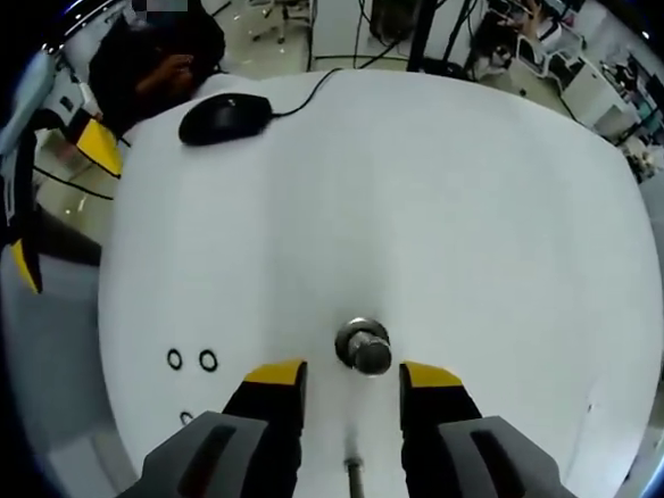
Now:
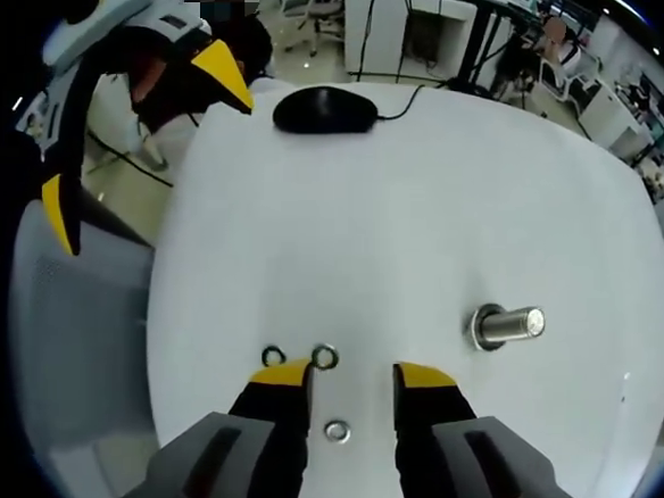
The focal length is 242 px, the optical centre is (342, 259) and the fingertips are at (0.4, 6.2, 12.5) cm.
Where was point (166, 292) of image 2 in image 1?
[111, 309]
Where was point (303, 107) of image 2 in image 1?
[201, 120]
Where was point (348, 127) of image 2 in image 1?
[242, 132]
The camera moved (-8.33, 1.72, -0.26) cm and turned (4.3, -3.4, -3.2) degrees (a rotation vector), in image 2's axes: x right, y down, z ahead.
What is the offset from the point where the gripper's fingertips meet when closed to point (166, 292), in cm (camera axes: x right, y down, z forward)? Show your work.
In image 1: (111, 309)
Lens distortion: too large to triangulate
Depth by eye ≈ 17.3 cm
Right of the camera ≈ -15.7 cm
Down from the camera ≈ 3.0 cm
From the fingertips = (right, down, depth) − fingertips = (-15.7, 3.0, 17.3) − (0.4, 6.2, 12.5) = (-16.1, -3.2, 4.8) cm
Would closing now pinch that exact spot? no
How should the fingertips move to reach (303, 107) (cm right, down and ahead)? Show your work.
In image 1: (201, 120)
Lens distortion: too large to triangulate
Depth by eye ≈ 20.2 cm
Right of the camera ≈ -3.9 cm
Down from the camera ≈ -15.0 cm
From the fingertips = (right, down, depth) − fingertips = (-3.9, -15.0, 20.2) − (0.4, 6.2, 12.5) = (-4.3, -21.2, 7.7) cm
Would closing now pinch that exact spot? no
